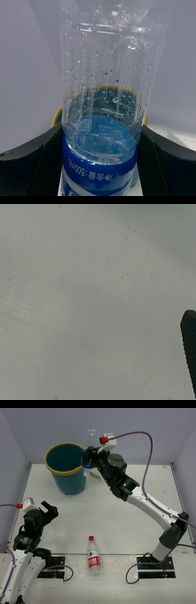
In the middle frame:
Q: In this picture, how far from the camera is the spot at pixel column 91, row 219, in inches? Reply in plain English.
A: I'd say 14.4 inches.
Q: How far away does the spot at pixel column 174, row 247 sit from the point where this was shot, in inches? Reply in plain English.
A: Close to 16.5 inches.
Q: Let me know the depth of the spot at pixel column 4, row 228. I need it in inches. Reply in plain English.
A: The spot at pixel column 4, row 228 sits about 12.5 inches away.
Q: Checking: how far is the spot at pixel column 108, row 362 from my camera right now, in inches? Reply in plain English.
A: 14.1 inches or so.
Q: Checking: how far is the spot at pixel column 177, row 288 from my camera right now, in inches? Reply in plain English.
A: Estimated at 16.4 inches.
